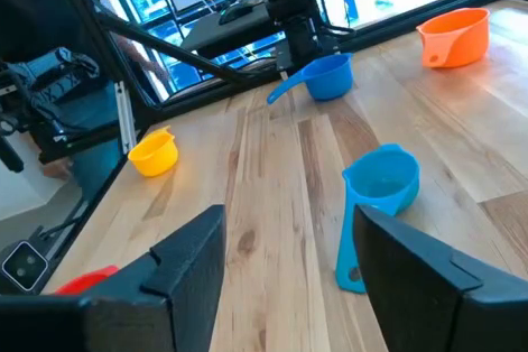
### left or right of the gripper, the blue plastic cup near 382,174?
right

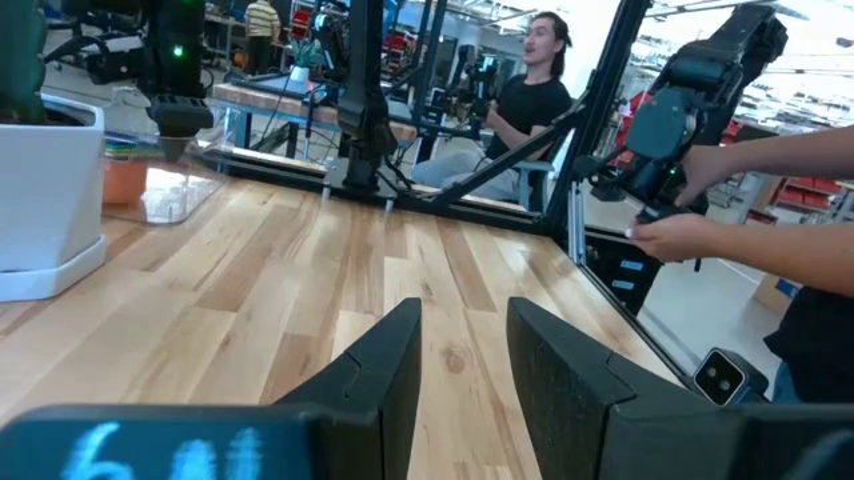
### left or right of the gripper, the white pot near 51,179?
left

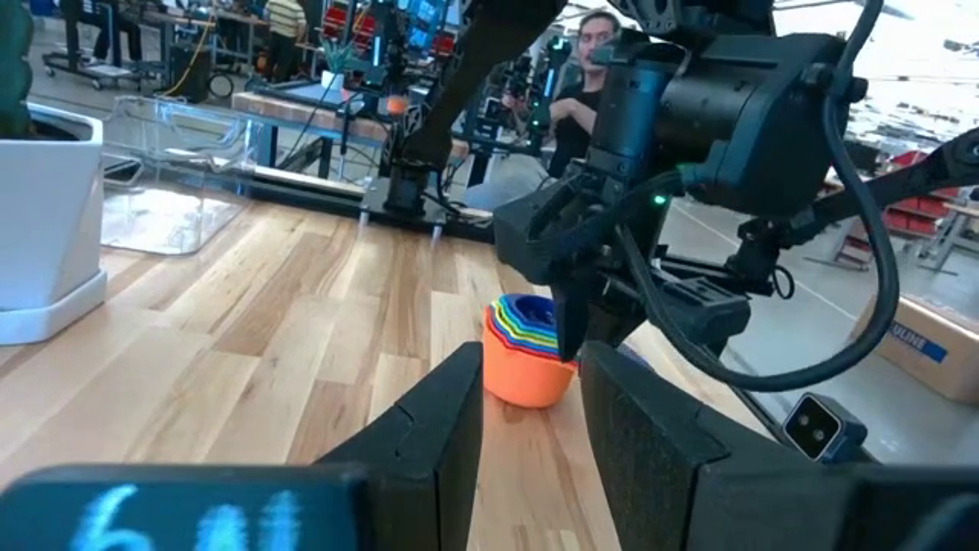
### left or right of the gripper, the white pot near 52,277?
left

